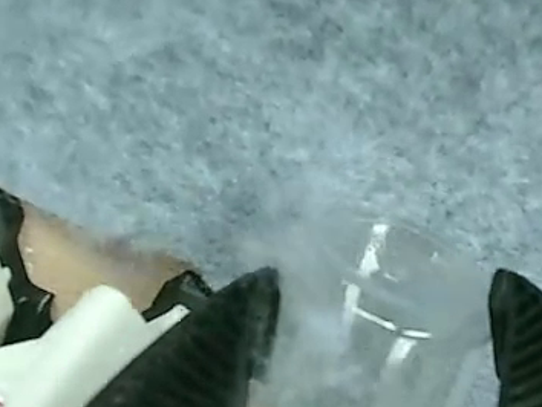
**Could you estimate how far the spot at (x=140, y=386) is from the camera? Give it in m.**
I'd estimate 0.097 m.

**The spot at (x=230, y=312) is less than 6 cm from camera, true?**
no

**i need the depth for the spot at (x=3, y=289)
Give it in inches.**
The spot at (x=3, y=289) sits about 6.5 in away.

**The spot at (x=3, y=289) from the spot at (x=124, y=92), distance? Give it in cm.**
About 5.5 cm apart.

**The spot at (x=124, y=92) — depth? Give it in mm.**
The camera is 141 mm from the spot at (x=124, y=92).

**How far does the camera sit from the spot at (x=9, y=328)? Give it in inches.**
About 6.5 in.

